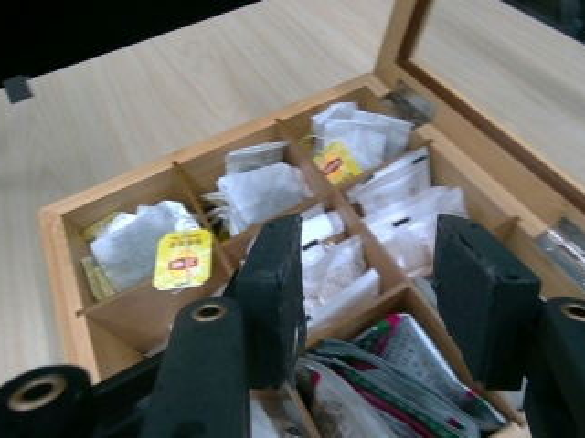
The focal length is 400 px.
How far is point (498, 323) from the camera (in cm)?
7.1
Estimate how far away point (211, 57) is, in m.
0.436
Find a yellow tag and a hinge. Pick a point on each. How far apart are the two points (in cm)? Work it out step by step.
Yellow tag: at (181, 269), depth ≈ 19.5 cm
Hinge: at (584, 260), depth ≈ 19.1 cm
Offset across the image ≈ 19.6 cm
Depth offset = 19.5 − 19.1 = 0.4 cm
Straight-line distance = √(offset across the image² + depth offset²) = √(19.6² + 0.4²) = 19.6 cm
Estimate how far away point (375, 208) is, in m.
0.237
